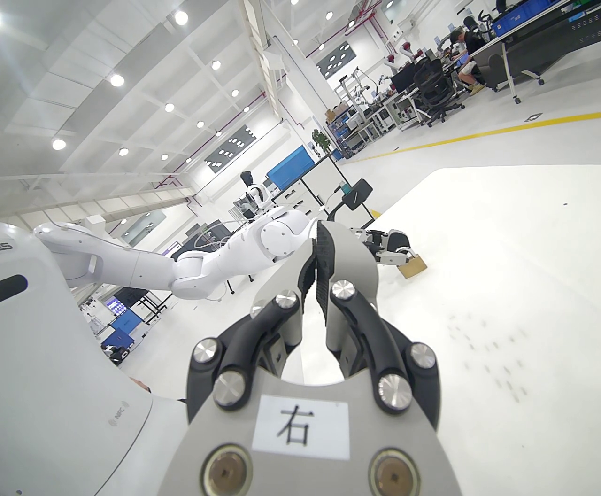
Pixel (x=564, y=269) and pixel (x=193, y=189): which is further from the camera?
pixel (x=193, y=189)
How far is pixel (x=224, y=193) from where the picture was taken?
5.832 m
depth from camera for pixel (x=501, y=419)
0.192 m
